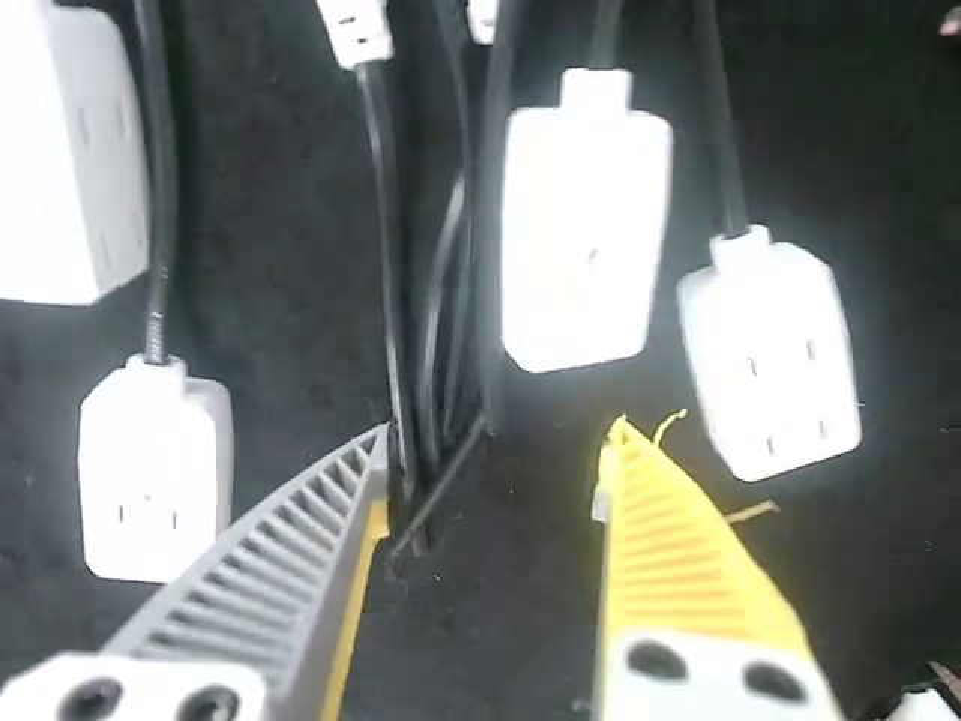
**If you read the image row by row starting at the top edge, which of the two-prong plug or the white outlet sockets comes up first?**
The two-prong plug.

**Reading this image like a line of English text, which would you reach first, the two-prong plug or the white outlet sockets?**
The two-prong plug.

**Suppose the picture is spun 180°: on which side of the white outlet sockets does the two-prong plug land, left or right?**
Right.

**Taking the top-left corner as the origin, which would have the maximum y pixel coordinate, the white outlet sockets or the two-prong plug?**
The white outlet sockets.

